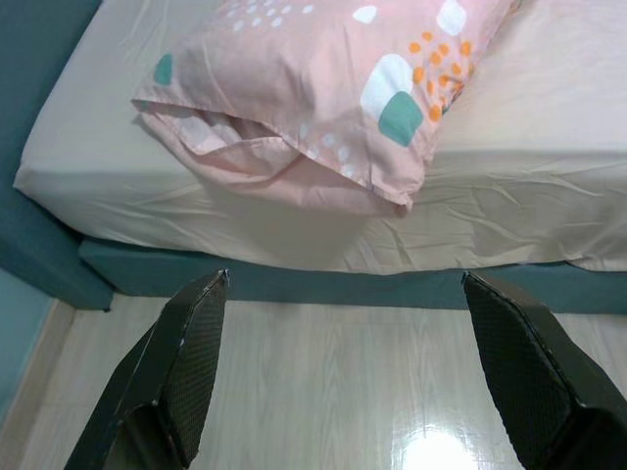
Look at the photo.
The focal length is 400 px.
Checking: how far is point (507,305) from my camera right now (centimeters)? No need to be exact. approx. 9 cm
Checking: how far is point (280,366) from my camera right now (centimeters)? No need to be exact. approx. 80 cm
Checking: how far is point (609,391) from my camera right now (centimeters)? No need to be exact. approx. 7 cm
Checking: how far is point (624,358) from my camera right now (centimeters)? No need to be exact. approx. 80 cm
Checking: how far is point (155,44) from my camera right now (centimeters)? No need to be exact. approx. 71 cm
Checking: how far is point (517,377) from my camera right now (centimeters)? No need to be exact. approx. 8 cm
